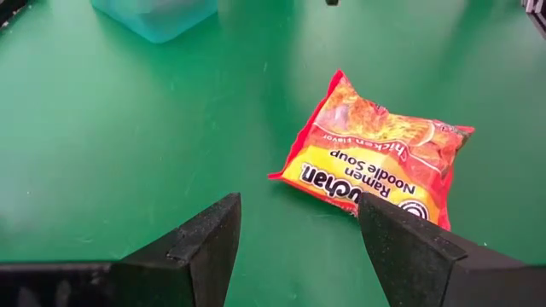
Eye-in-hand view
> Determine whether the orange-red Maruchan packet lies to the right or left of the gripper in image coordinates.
right
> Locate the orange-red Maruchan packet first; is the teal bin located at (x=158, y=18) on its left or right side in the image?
left
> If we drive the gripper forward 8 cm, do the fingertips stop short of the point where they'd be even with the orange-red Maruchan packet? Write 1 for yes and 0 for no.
1
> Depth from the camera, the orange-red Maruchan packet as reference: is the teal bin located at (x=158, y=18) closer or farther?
farther
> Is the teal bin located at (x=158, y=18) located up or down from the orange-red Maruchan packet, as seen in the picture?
up
